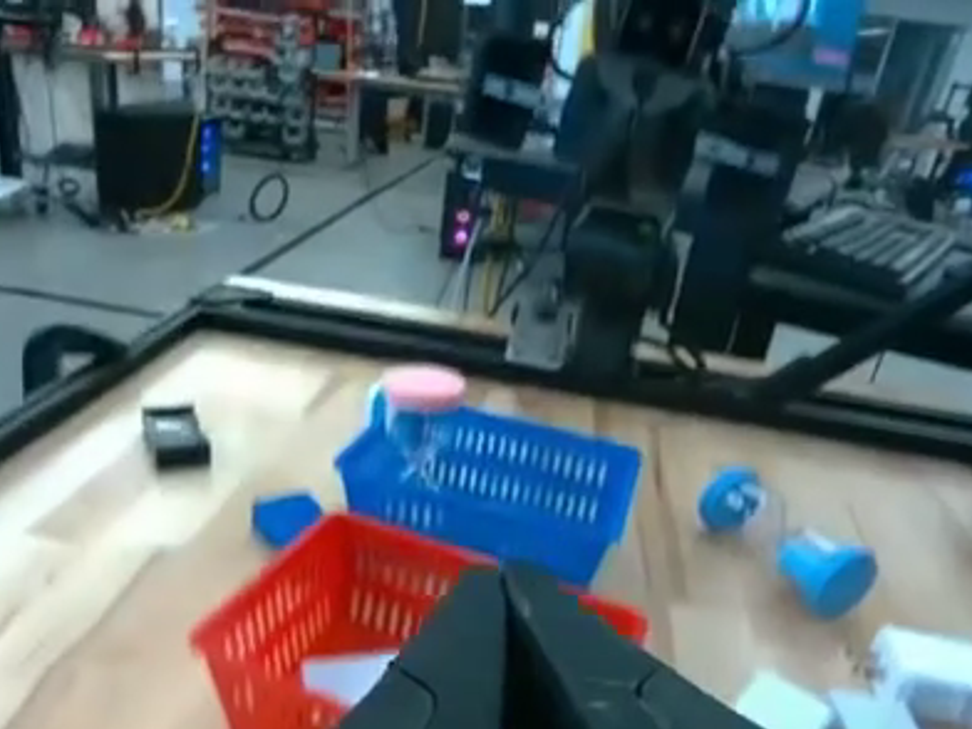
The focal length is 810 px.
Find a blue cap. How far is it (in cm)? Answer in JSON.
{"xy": [829, 569], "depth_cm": 42.6}
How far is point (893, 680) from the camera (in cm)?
37.7
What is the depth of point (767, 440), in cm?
65.3
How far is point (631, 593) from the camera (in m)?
0.45
